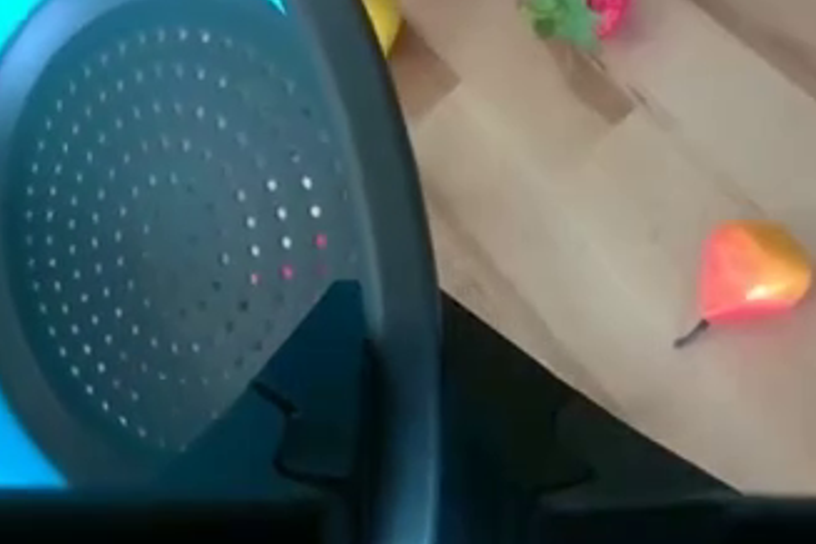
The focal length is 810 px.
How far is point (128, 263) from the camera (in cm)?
17.6
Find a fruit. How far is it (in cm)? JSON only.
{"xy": [752, 285], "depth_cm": 25.2}
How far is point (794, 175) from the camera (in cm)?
28.0
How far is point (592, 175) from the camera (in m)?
0.316
